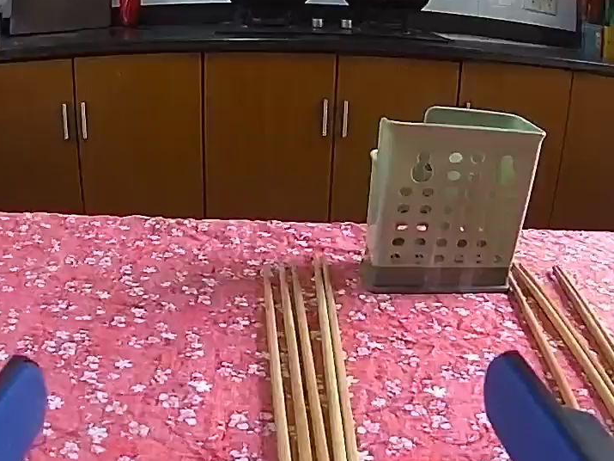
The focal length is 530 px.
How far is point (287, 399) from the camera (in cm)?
30.7
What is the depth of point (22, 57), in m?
1.40
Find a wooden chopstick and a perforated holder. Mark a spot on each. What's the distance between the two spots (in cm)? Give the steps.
Wooden chopstick: pixel (272, 337), depth ≈ 36.1 cm
Perforated holder: pixel (453, 175), depth ≈ 38.9 cm
Difference in the image plane ≈ 18.1 cm
Depth difference = 38.9 − 36.1 = 2.8 cm
Distance = √(difference in the image plane² + depth difference²) = √(18.1² + 2.8²) = 18.3 cm
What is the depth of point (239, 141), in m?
1.53
